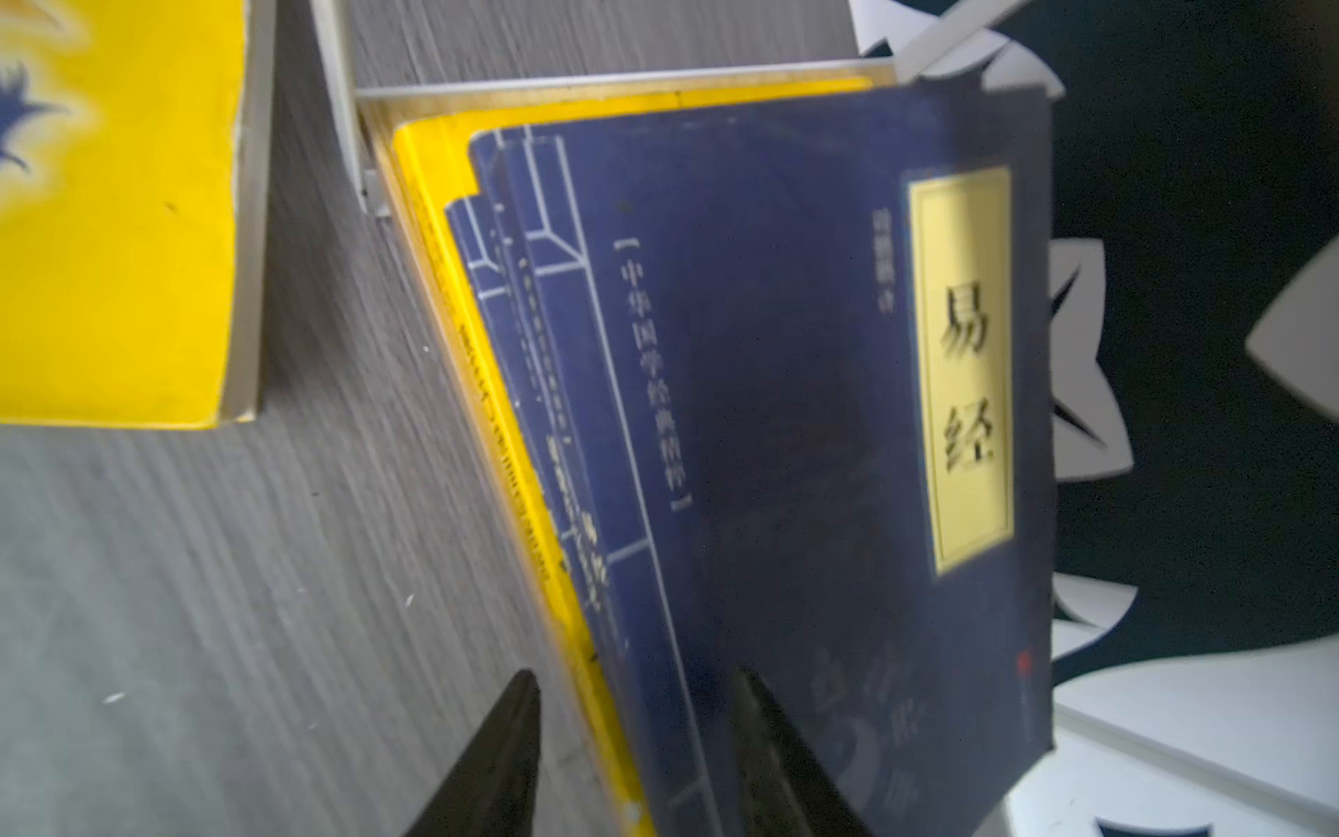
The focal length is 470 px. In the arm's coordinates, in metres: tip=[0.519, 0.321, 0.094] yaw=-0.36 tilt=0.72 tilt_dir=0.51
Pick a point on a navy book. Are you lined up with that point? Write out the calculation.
Navy book: pixel (778, 268)
Where the gripper would land if lowered vertically: (634, 691)
Error right in the picture ~ 0.026 m
Error up in the picture ~ 0.080 m
Picture right, in the arm's axes = (cos(yaw), sin(yaw)) = (cos(-0.36), sin(-0.36)) = (0.936, -0.352)
Picture up, in the arm's axes = (-sin(yaw), cos(yaw)) = (0.352, 0.936)
Move = error right * picture right + error up * picture up = 0.026 * (0.936, -0.352) + 0.080 * (0.352, 0.936) = (0.052, 0.066) m
Target = tip + move = (0.519, 0.321) + (0.052, 0.066) = (0.571, 0.387) m
Length of the move = sqrt(0.052**2 + 0.066**2) = 0.084 m
Lined up (within 0.02 m)? 0.084 >= 0.02, so no
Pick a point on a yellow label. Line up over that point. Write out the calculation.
Yellow label: pixel (959, 204)
Where the gripper would land if lowered vertically: (634, 691)
Error right in the picture ~ 0.072 m
Error up in the picture ~ 0.099 m
Picture right, in the arm's axes = (cos(yaw), sin(yaw)) = (cos(-0.36), sin(-0.36)) = (0.936, -0.352)
Picture up, in the arm's axes = (-sin(yaw), cos(yaw)) = (0.352, 0.936)
Move = error right * picture right + error up * picture up = 0.072 * (0.936, -0.352) + 0.099 * (0.352, 0.936) = (0.102, 0.067) m
Target = tip + move = (0.519, 0.321) + (0.102, 0.067) = (0.621, 0.388) m
Length of the move = sqrt(0.102**2 + 0.067**2) = 0.122 m
Already lined up (within 0.02 m)? 0.122 >= 0.02, so no
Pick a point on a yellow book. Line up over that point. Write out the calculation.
Yellow book: pixel (132, 91)
Where the gripper would land if lowered vertically: (634, 691)
Error right in the picture ~ -0.093 m
Error up in the picture ~ 0.118 m
Picture right, in the arm's axes = (cos(yaw), sin(yaw)) = (cos(-0.36), sin(-0.36)) = (0.936, -0.352)
Picture up, in the arm's axes = (-sin(yaw), cos(yaw)) = (0.352, 0.936)
Move = error right * picture right + error up * picture up = -0.093 * (0.936, -0.352) + 0.118 * (0.352, 0.936) = (-0.046, 0.143) m
Target = tip + move = (0.519, 0.321) + (-0.046, 0.143) = (0.473, 0.464) m
Length of the move = sqrt((-0.046)**2 + 0.143**2) = 0.150 m
Already lined up (within 0.02 m)? 0.150 >= 0.02, so no
